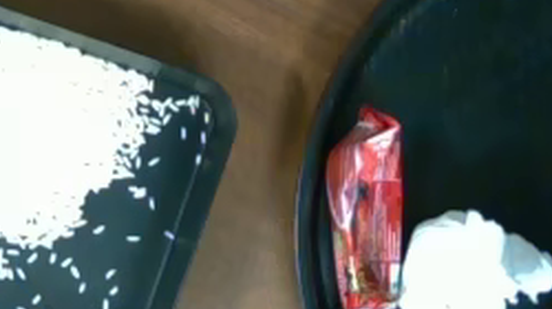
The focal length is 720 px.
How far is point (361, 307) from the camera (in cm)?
38.9
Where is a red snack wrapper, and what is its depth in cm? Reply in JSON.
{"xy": [361, 171], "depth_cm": 38.3}
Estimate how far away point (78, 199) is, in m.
0.386
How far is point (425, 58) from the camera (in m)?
0.402
